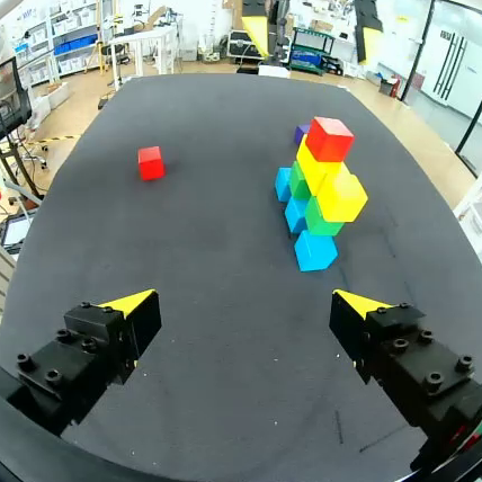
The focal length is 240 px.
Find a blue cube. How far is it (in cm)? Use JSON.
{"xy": [315, 251], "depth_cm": 21.4}
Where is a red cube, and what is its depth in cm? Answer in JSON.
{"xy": [330, 139], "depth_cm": 18.7}
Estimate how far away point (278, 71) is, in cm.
219.4
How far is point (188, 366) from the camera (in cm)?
15.6
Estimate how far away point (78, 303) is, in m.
0.169
